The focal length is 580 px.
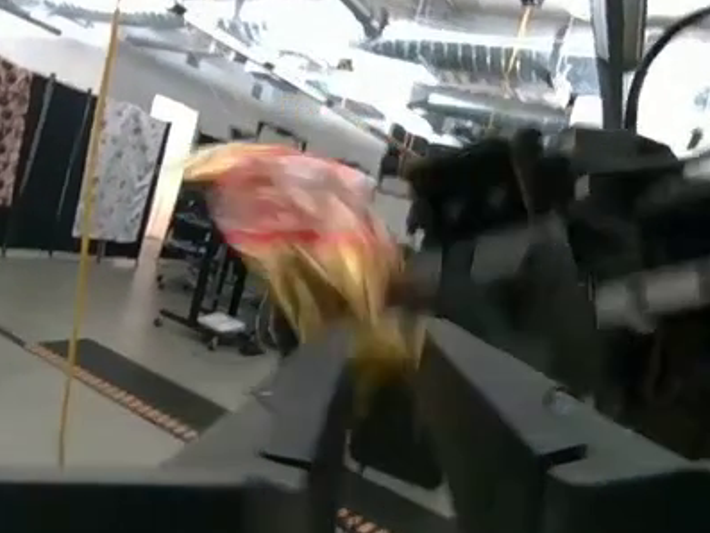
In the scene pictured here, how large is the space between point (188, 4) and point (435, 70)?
7.122 ft

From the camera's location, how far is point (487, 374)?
82 mm

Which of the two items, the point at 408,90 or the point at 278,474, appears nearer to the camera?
the point at 278,474

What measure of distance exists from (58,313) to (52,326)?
294 mm

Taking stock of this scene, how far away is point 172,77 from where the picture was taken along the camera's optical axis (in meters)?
5.43

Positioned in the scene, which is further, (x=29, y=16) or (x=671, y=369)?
(x=29, y=16)

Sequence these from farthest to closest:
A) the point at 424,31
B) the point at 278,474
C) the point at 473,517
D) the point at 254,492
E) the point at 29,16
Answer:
the point at 29,16, the point at 424,31, the point at 473,517, the point at 278,474, the point at 254,492

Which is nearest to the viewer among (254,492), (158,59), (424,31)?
(254,492)

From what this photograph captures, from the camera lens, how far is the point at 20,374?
3050 millimetres

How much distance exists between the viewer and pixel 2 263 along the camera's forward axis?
195.71 inches

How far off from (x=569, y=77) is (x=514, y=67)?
40.2 centimetres

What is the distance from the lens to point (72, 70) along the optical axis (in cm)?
514.1

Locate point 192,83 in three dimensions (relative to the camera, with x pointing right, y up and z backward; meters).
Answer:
(-1.567, 1.761, -5.465)

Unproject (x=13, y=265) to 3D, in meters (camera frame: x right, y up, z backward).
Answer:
(-3.037, 0.008, -4.998)

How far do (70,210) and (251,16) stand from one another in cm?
250.4

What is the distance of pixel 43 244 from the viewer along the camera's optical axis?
17.632 ft

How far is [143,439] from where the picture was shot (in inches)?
109.39

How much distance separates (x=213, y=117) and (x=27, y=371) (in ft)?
10.41

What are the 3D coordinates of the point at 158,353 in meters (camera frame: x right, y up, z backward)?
(-1.373, -0.603, -3.988)

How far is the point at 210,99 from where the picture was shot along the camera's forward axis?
548.8 centimetres

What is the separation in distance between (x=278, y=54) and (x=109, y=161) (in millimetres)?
1910

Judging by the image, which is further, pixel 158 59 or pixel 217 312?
pixel 158 59

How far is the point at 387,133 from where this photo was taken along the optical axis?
539.1 cm
